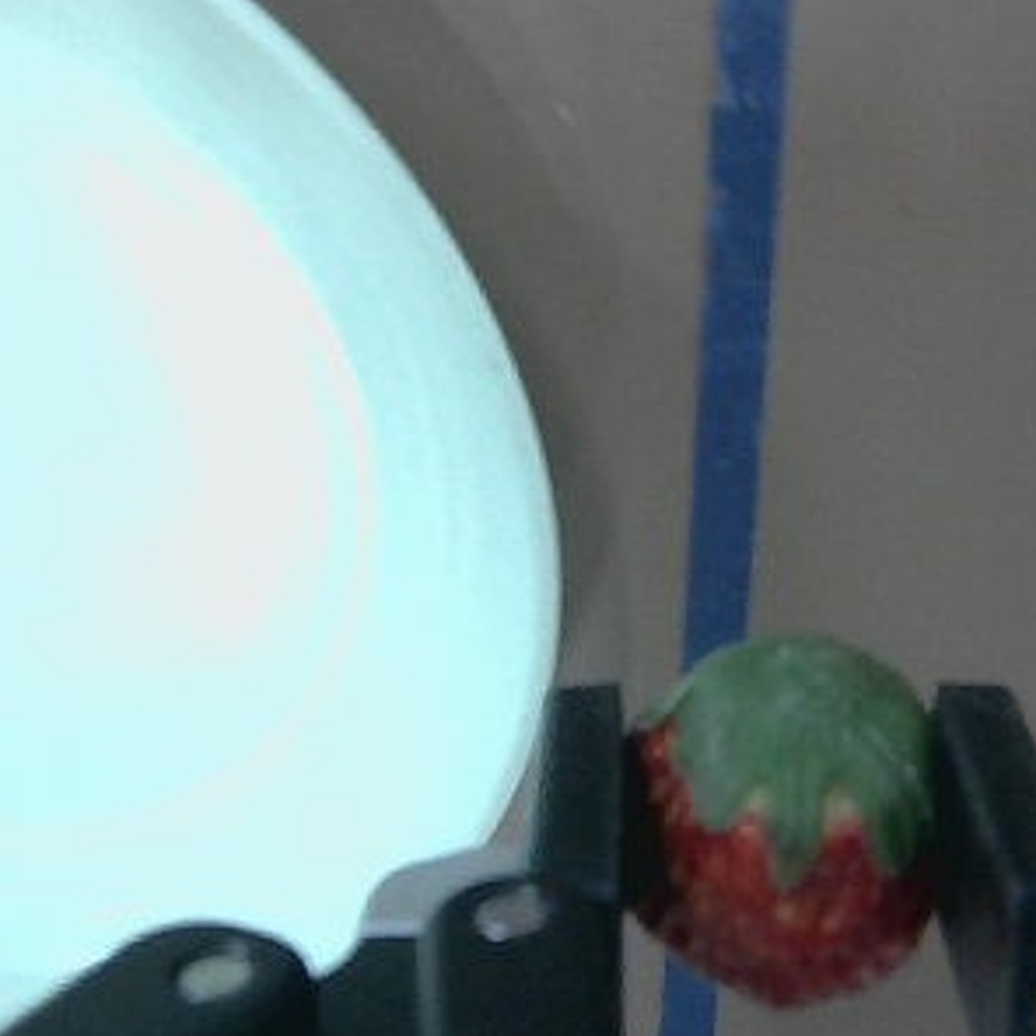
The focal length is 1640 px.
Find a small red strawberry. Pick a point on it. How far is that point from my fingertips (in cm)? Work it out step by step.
Where the fingertips would meet: pixel (782, 770), depth ≈ 15.9 cm
Small red strawberry: pixel (789, 789), depth ≈ 14.2 cm
Ahead = object depth - fingertip depth = 14.2 - 15.9 = -1.7 cm
Right of the fingertips ≈ -0.1 cm
Down from the fingertips ≈ -0.3 cm
Straight-line distance = √(ahead² + right² + down²) = √((-1.7)² + (-0.1)² + (-0.3)²) = 1.7 cm
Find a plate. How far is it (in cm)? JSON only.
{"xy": [43, 551], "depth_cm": 24.3}
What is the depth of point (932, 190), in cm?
21.7
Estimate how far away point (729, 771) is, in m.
0.144
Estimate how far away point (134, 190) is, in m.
0.216
